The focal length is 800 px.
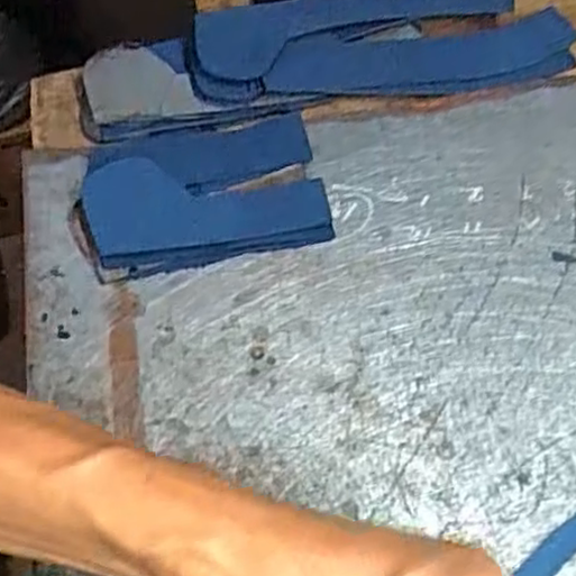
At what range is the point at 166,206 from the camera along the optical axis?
1.562 ft

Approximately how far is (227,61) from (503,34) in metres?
0.184

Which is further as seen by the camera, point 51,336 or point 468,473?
point 51,336

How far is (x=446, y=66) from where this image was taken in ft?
1.696

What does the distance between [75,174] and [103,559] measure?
0.950ft

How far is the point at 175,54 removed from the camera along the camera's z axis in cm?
52.1

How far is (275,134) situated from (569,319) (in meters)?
0.206

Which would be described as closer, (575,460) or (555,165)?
(575,460)

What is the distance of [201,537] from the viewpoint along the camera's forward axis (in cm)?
24.3

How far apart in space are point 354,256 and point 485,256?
76 mm

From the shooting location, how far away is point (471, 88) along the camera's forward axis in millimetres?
516

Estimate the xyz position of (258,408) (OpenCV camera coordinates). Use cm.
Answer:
(-1.6, 6.4, 42.8)

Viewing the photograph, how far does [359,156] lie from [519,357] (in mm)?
156

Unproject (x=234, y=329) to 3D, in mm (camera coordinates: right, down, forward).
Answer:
(-30, 23, 449)

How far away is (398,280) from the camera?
0.459m

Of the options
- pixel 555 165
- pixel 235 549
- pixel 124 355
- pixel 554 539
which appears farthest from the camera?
pixel 555 165

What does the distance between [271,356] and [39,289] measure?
0.141m

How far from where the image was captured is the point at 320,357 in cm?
43.9

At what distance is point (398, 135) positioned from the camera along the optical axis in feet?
1.647

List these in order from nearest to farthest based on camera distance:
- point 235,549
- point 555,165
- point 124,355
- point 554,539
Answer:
point 235,549 < point 554,539 < point 124,355 < point 555,165

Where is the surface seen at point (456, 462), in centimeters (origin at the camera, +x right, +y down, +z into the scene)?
(8.6, 8.9, 41.0)

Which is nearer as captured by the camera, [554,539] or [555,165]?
[554,539]

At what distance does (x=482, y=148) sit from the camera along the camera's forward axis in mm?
494
